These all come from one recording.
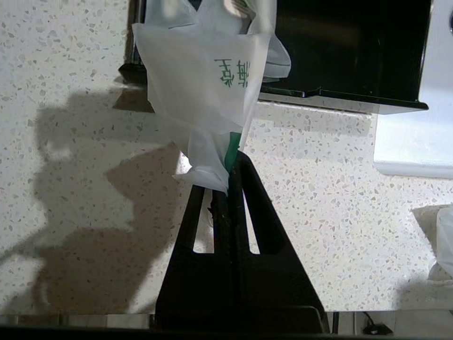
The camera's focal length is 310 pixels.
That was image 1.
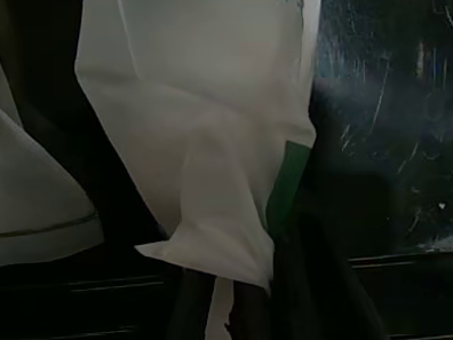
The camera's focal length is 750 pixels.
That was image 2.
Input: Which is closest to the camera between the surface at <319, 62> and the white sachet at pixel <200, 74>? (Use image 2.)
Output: Looks like the white sachet at pixel <200, 74>.
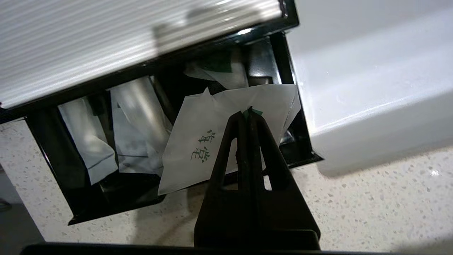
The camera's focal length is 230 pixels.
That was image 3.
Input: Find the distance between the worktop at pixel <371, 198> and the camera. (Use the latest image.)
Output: 229 mm from the camera.
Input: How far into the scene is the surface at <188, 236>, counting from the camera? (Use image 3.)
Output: Maybe 253 mm.
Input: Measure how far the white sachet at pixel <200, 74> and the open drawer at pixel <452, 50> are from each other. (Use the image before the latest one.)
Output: Somewhere around 80 mm.
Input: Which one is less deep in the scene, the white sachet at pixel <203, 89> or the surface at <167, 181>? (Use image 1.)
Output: the white sachet at pixel <203, 89>
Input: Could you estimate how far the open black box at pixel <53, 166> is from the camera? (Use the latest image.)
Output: Roughly 187 mm from the viewpoint.
